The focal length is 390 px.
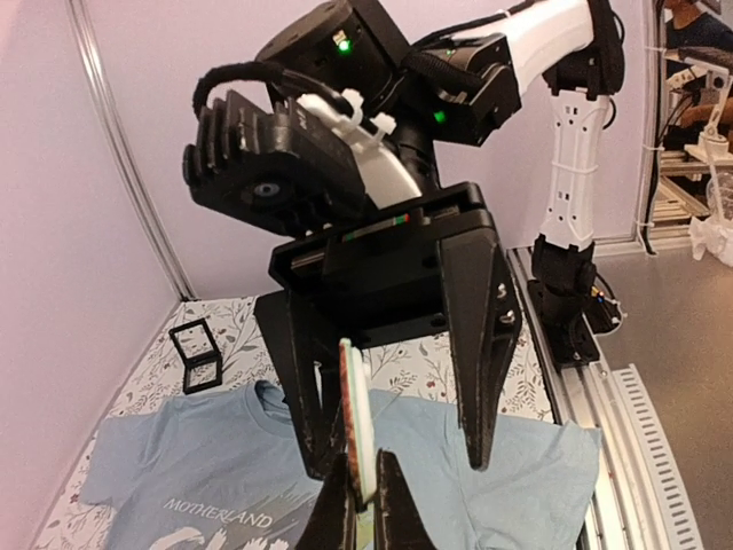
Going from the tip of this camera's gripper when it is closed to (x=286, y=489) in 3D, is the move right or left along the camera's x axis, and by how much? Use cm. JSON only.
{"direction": "left", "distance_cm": 9.1}

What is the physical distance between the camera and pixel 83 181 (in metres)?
0.599

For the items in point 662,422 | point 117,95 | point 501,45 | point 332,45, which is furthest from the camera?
point 117,95

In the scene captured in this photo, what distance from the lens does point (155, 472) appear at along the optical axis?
17.59 inches

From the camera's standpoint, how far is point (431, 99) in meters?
0.215

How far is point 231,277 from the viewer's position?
848 millimetres

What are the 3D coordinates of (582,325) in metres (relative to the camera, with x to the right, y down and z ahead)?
(0.323, 0.083, 0.511)

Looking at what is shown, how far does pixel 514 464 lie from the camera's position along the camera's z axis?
1.238ft

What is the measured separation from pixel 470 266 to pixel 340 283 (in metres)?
0.057

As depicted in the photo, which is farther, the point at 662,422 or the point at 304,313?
the point at 662,422

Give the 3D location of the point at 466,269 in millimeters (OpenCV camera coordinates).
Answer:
(36, 0, 131)

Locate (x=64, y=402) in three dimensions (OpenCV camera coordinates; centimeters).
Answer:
(-50.2, 22.4, 49.8)

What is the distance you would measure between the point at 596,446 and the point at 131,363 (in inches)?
31.54

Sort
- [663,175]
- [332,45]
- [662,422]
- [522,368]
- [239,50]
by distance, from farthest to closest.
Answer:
[663,175] > [239,50] > [522,368] > [662,422] > [332,45]

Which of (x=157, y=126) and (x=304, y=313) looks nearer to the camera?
(x=304, y=313)

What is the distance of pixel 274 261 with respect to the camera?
17.6 cm

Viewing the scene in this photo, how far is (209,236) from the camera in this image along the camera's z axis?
79.6 cm

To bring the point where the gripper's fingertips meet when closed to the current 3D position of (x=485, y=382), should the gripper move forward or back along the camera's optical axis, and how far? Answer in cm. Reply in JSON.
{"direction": "forward", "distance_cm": 2.8}

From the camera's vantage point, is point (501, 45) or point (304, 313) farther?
point (501, 45)

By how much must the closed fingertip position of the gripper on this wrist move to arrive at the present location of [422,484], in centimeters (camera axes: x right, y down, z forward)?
(6.5, 18.6, 29.2)

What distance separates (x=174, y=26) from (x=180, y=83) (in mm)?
110

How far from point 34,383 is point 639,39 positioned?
3.753 ft

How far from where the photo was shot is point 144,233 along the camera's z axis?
771mm

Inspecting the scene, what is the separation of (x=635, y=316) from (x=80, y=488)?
902 millimetres

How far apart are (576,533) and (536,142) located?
1.953 feet

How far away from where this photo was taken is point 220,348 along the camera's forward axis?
2.168 feet

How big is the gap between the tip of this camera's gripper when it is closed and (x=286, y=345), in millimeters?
70
